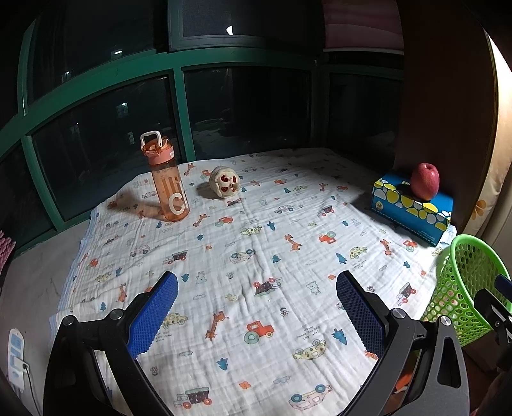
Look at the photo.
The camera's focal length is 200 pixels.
Q1. I need the width of the small round cream toy. A rough figure will do.
A1. approx. 9cm

Q2. Which object lies further away from the lens, the small round cream toy or the patterned cloth at [256, 334]?
A2. the small round cream toy

